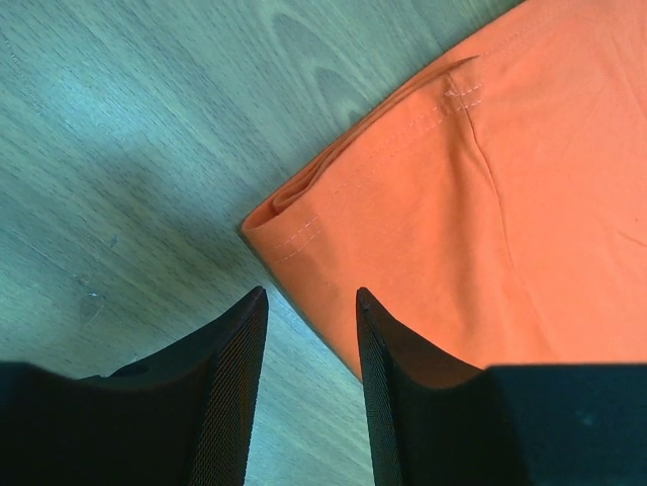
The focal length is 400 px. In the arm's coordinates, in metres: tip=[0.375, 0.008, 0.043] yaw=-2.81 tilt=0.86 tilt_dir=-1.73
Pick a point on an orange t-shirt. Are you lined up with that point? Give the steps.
Orange t-shirt: at (481, 201)
Going straight down, the gripper lands at: (283, 284)
Error right in the picture ~ 0.116 m
Error up in the picture ~ 0.034 m
Picture right, in the arm's axes = (cos(yaw), sin(yaw)) = (cos(-2.81), sin(-2.81)) = (-0.946, -0.326)
Picture up, in the arm's axes = (-sin(yaw), cos(yaw)) = (0.326, -0.946)
Move = error right * picture right + error up * picture up = 0.116 * (-0.946, -0.326) + 0.034 * (0.326, -0.946) = (-0.099, -0.070) m
Target = tip + move = (0.375, 0.008) + (-0.099, -0.070) = (0.276, -0.062) m
Length of the move = sqrt((-0.099)**2 + (-0.070)**2) = 0.121 m
Lined up (within 0.02 m)? 0.121 >= 0.02, so no
